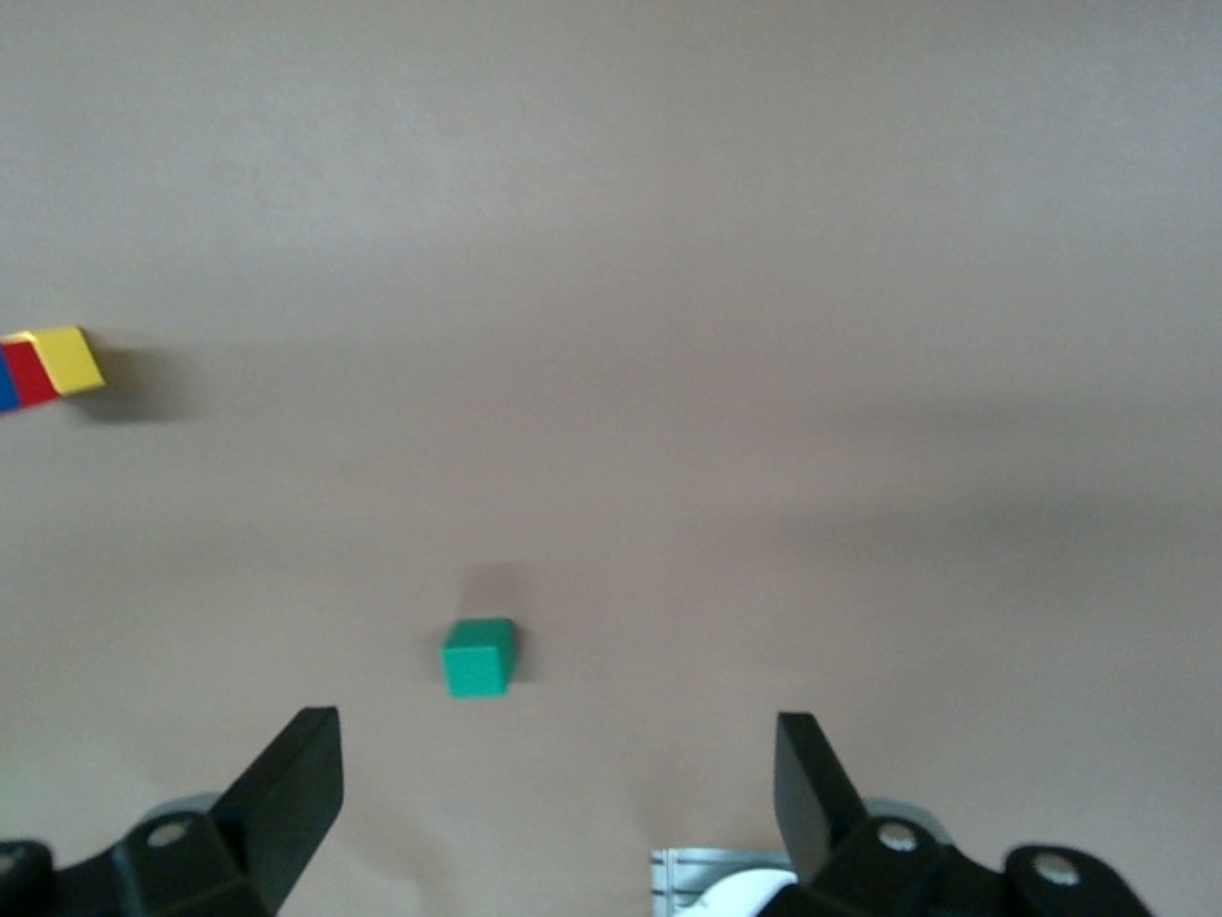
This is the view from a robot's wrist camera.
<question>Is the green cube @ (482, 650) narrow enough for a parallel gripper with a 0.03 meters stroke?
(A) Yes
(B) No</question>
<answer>(B)</answer>
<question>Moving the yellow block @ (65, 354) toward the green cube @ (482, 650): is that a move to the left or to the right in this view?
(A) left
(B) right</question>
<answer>(B)</answer>
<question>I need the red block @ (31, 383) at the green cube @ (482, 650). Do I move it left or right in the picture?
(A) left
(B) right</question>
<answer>(B)</answer>
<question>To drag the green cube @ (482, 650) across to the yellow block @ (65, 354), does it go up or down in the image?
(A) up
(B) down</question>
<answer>(A)</answer>
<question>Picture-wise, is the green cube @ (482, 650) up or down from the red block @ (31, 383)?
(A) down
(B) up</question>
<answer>(A)</answer>
